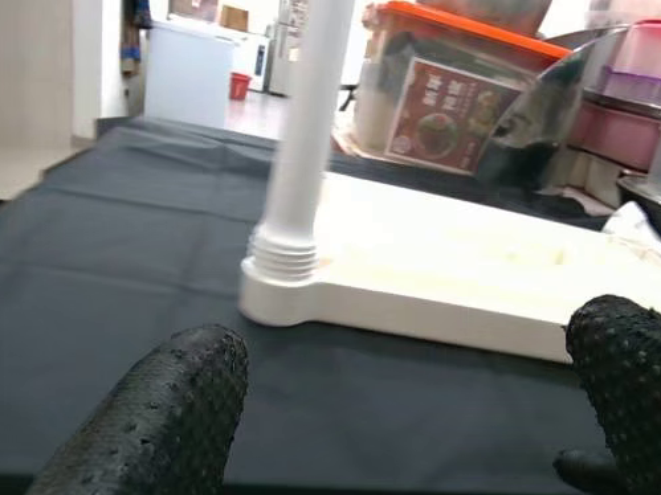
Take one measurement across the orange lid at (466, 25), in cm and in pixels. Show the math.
Physical size ≈ 37.2 cm
Edge pixels: (385, 3), (568, 53)
Size in pixels = √((568 − 385)² + (53 − 3)²) = 190 px
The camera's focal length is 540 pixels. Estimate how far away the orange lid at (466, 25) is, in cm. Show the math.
Distance from the camera = focal length × physical size / size in pixels = 540 × 37.2 / 190 = 105.7 cm
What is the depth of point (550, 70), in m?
1.043
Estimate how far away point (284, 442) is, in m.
0.275
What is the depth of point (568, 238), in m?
0.736
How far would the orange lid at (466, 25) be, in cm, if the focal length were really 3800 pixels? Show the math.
Distance from the camera = focal length × physical size / size in pixels = 3800 × 37.2 / 190 = 744.0 cm
